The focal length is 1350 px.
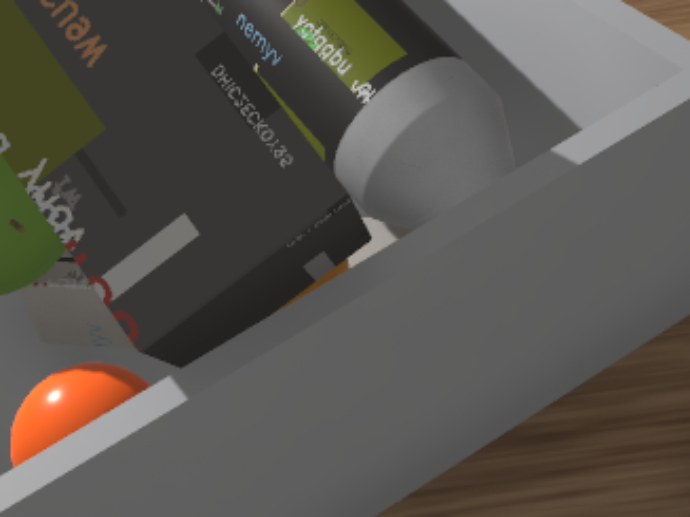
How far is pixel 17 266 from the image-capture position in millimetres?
516

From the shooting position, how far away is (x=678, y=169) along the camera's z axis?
494mm

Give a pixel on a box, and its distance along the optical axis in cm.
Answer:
[100,83], 41.1 cm

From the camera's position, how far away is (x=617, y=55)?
509 mm

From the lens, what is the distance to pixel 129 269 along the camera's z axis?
15.72 inches

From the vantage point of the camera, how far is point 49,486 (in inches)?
15.22

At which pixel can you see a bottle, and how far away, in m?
(351, 62), 0.530 m
